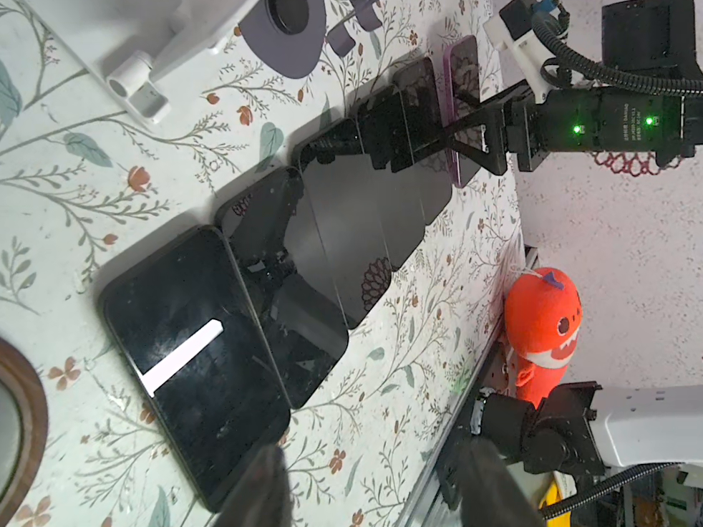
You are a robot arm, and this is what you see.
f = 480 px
The gripper tips — how far from the phone at (176, 308), in millimetres? Roughly is fine.

188 millimetres

